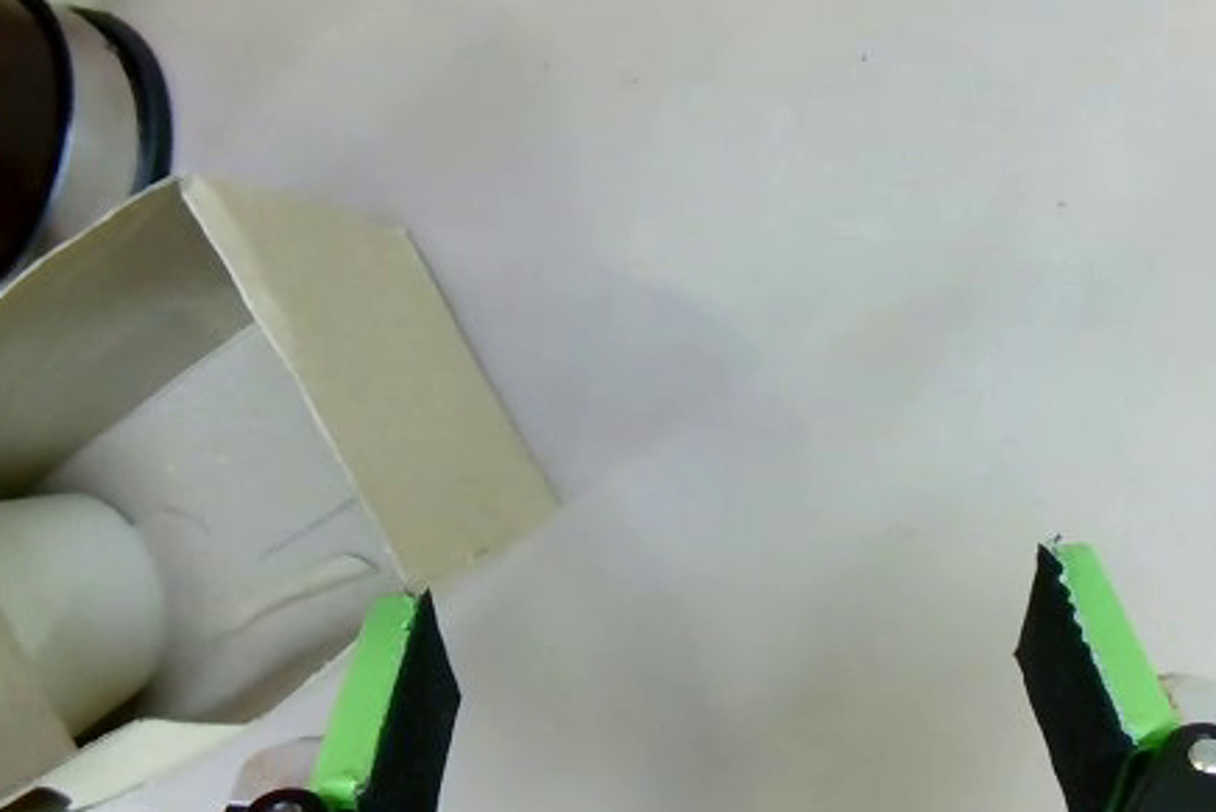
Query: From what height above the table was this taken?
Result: It's 24.0 centimeters up.
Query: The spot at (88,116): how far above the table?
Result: Its height is 2.8 centimeters.
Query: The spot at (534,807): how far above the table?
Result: Its height is 0.0 centimeters.
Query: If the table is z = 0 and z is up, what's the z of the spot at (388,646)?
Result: It's 12.4 centimeters up.
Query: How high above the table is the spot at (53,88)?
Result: Its height is 4.1 centimeters.
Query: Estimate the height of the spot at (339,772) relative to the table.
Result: It's 14.6 centimeters up.
